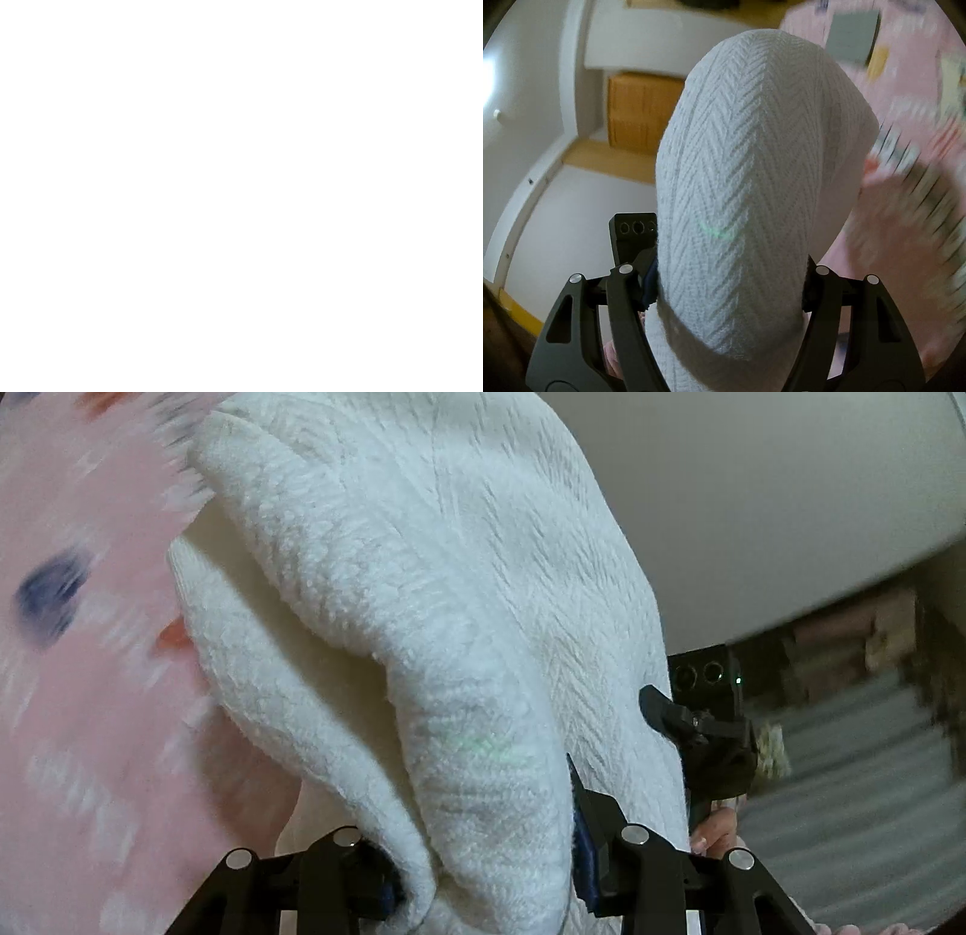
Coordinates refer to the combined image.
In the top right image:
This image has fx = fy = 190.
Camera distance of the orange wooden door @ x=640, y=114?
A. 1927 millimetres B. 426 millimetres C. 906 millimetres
A
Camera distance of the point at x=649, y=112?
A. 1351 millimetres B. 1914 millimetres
B
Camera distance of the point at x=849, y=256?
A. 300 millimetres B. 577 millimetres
A
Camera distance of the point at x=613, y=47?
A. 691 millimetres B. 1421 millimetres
B
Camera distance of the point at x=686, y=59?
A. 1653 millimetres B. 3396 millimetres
A
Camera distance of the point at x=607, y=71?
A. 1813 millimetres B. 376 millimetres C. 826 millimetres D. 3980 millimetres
A
